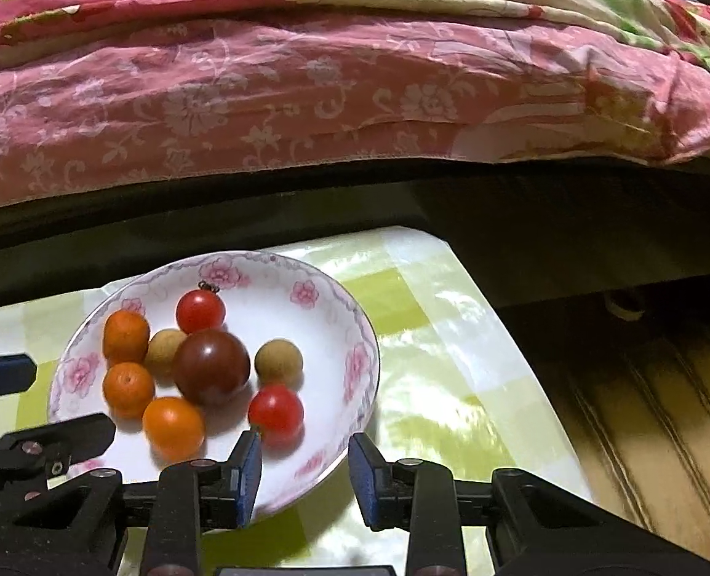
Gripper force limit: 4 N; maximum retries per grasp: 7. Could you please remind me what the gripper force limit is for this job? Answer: 4 N
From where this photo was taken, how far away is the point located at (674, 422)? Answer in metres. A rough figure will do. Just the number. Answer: 0.54
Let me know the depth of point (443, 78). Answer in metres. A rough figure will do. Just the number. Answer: 0.30
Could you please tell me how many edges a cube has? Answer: A cube has twelve edges.
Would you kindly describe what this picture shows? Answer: A floral-rimmed plate of small round fruits sits on a green and white checked cover, with dark gripper fingers in front and pink patterned fabric behind.
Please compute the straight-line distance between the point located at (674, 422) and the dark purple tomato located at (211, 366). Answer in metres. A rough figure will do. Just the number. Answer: 0.66
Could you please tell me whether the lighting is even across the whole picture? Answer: No, the right side is darker.
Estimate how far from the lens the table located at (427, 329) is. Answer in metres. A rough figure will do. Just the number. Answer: 0.28
